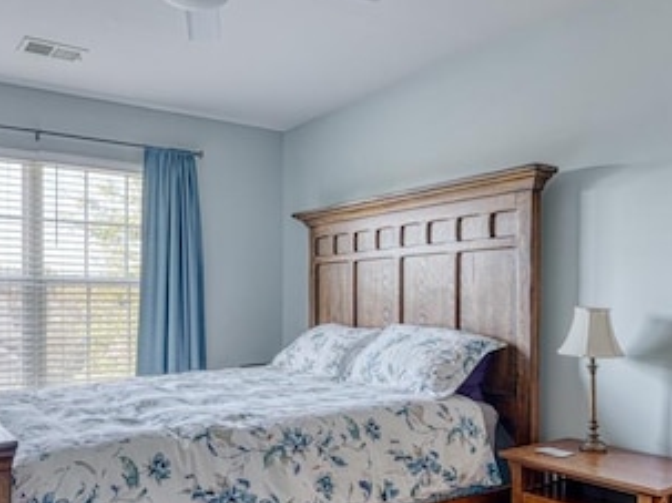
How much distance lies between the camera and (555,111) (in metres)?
3.21

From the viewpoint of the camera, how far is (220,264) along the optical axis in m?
4.73

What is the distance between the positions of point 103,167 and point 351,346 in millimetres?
2046

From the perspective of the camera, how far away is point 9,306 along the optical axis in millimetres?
3889

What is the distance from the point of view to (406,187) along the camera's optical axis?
3.98 metres

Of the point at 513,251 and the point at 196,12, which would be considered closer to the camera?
the point at 196,12

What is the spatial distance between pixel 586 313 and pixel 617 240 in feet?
1.37

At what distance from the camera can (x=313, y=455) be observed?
2.35 meters

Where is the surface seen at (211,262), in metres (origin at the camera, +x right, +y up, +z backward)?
(-0.90, -0.09, -4.69)

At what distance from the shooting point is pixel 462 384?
3.01 metres

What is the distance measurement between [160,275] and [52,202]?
0.82 meters

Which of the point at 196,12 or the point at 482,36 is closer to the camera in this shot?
the point at 196,12

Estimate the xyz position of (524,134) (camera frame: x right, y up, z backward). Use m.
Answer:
(0.91, 0.56, -3.34)

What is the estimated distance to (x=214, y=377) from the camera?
344 cm

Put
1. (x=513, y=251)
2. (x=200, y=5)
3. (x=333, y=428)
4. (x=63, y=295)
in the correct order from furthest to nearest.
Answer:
(x=63, y=295) > (x=513, y=251) > (x=333, y=428) > (x=200, y=5)

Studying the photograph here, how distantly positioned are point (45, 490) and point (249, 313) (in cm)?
309

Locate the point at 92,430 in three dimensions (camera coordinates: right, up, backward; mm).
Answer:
(-818, -602, -2105)

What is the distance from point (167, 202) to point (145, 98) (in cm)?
68

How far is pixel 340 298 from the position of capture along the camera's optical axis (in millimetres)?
4254

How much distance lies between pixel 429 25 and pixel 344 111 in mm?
1327

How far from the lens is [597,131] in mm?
3025

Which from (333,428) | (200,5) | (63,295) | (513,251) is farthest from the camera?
(63,295)

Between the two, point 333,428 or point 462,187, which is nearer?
point 333,428
